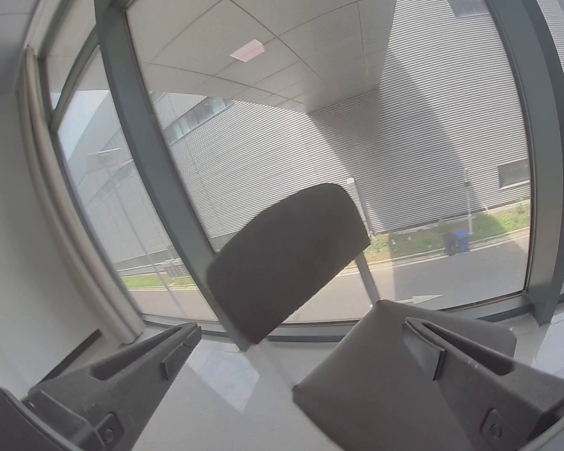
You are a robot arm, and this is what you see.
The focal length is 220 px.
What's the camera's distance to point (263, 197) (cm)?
The depth is 81.9 cm.

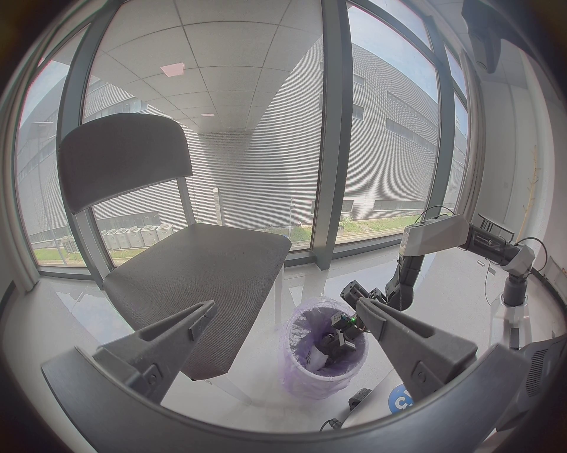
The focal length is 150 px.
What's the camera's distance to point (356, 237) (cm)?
The depth is 108.3 cm.

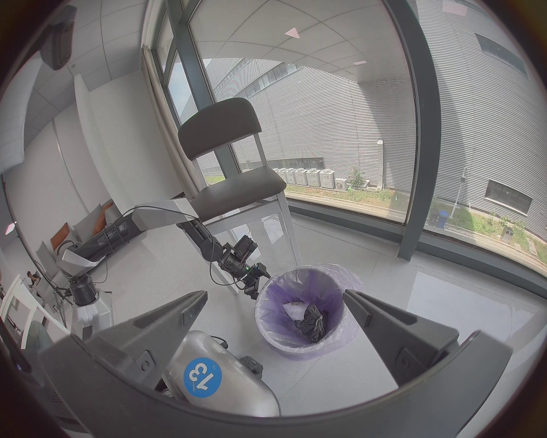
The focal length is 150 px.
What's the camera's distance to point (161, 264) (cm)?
The depth is 101.5 cm.

